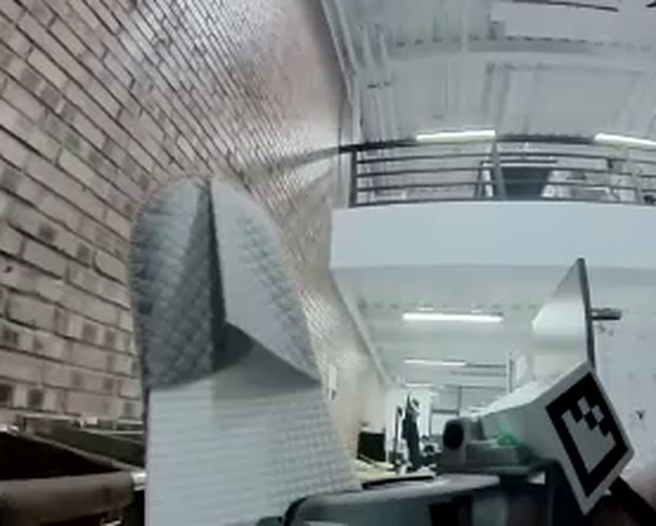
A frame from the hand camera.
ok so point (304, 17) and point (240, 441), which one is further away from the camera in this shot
point (304, 17)
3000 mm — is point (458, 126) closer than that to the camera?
no
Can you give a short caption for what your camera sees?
A pale slipper held up in a large indoor workspace
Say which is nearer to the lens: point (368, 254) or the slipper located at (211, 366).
the slipper located at (211, 366)
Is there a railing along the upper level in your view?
Yes, a dark metal railing runs along the upper level.
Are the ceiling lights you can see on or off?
On
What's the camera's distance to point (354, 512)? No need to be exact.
133 mm
